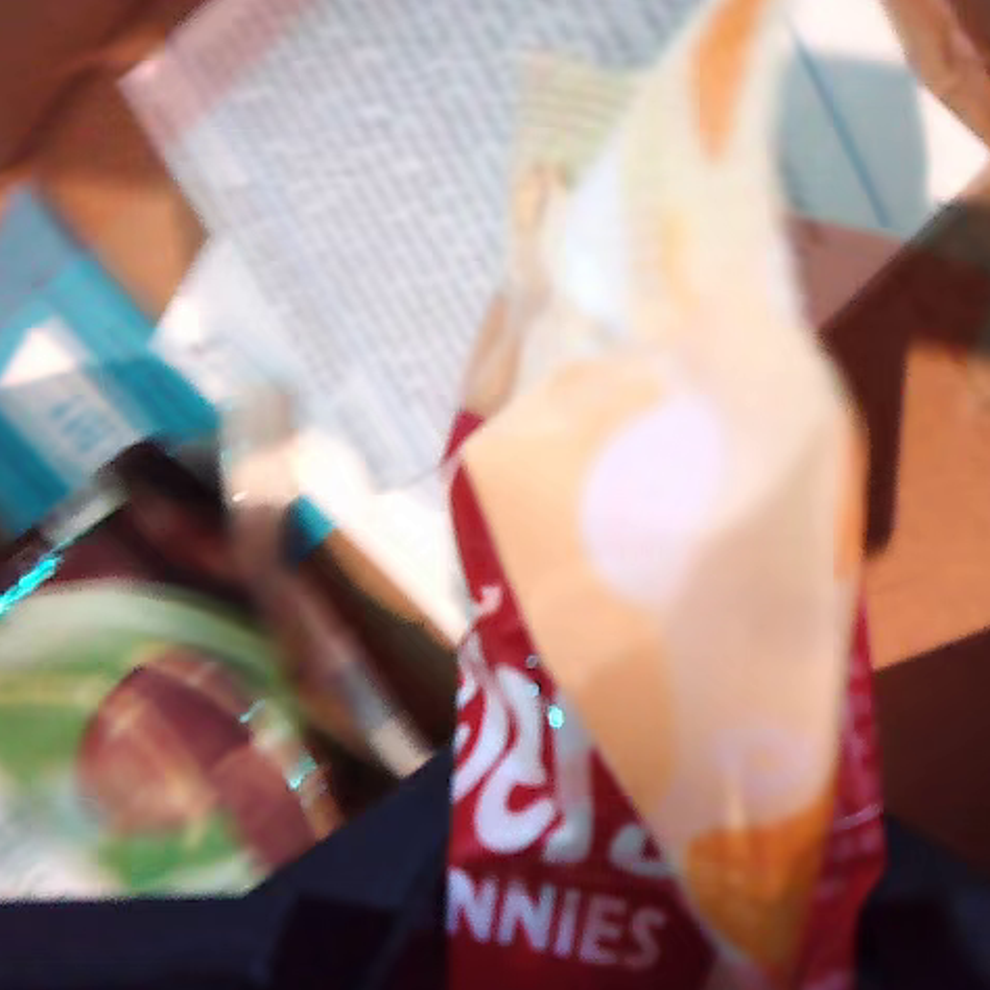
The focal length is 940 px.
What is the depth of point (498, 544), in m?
0.07
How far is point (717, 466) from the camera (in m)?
0.06
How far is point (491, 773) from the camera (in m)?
0.07
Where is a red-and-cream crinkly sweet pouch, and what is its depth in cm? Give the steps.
Location: (665, 830)
Edge pixels: (452, 495), (863, 495)
Span in pixels = 863 - 452 = 411 px
Physical span: about 3.0 cm
Distance = focal length * physical span / span in pixels = 940 * 3.0 / 411 = 6.9 cm
